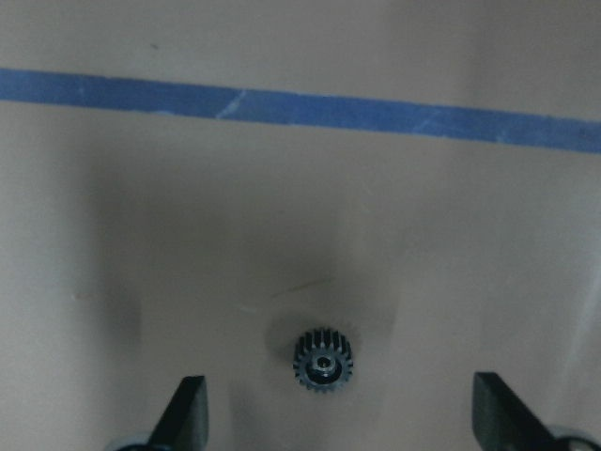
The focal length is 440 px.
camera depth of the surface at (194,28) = 5.2 in
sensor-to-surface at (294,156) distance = 5.7 in
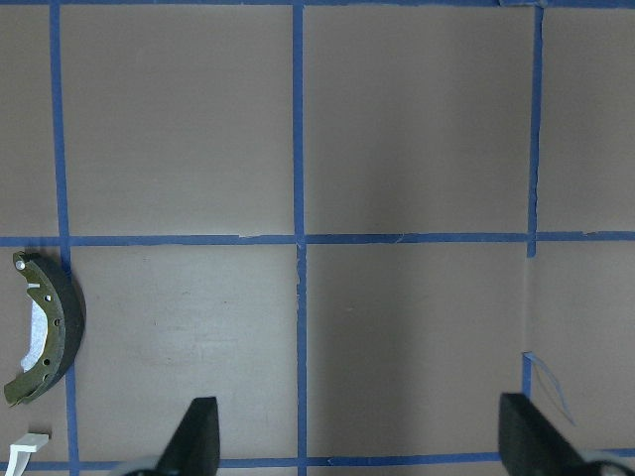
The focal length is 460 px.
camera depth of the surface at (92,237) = 18.5 in
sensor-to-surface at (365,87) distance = 18.3 in
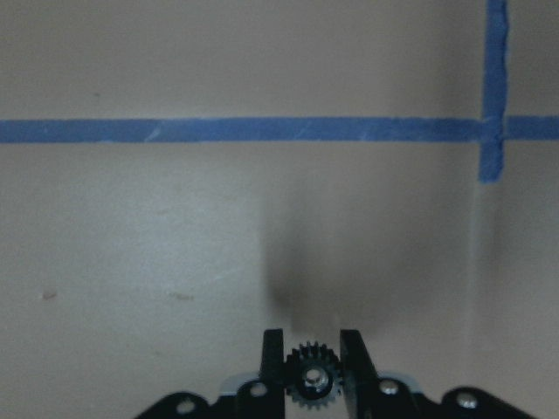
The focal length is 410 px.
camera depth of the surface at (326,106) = 6.6 in
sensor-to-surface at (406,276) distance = 6.8 in
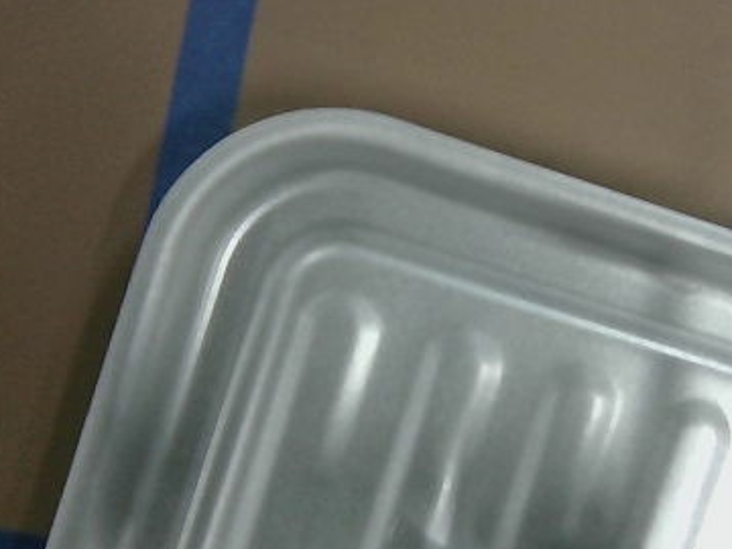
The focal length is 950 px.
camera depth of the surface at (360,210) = 5.9 in
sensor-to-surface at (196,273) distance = 5.7 in
